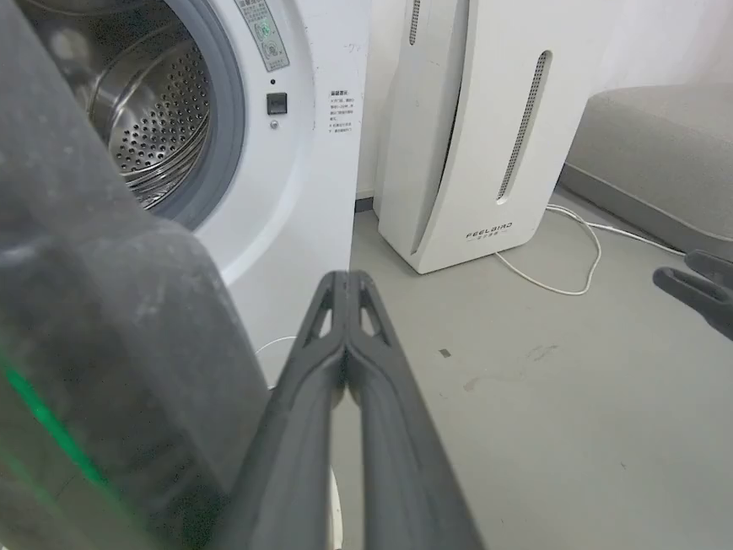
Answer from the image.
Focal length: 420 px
closer to camera (pixel <597, 221> vs pixel <667, 362>)	Pixel <667, 362>
pixel <377, 190> → pixel <597, 221> length	0.70 metres
depth order pixel <358, 48> vs pixel <554, 434> - farther	Pixel <554, 434>
which farther pixel <377, 190> vs pixel <413, 47>	Pixel <377, 190>
